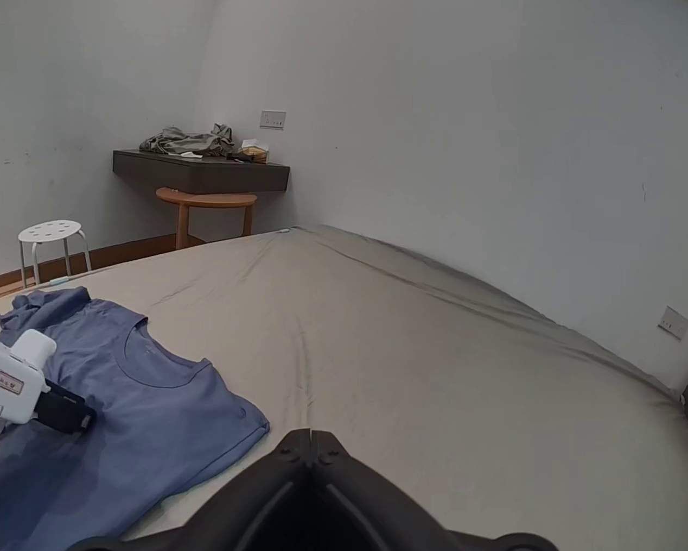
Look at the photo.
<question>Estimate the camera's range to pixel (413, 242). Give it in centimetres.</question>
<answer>Roughly 137.5 cm.</answer>
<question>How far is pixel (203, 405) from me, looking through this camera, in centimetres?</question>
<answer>Roughly 37.6 cm.</answer>
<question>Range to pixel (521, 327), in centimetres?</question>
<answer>Roughly 93.8 cm.</answer>
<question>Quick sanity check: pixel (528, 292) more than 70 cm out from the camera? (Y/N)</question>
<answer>Y.</answer>
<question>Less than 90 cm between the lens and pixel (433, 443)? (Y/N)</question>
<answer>Y.</answer>
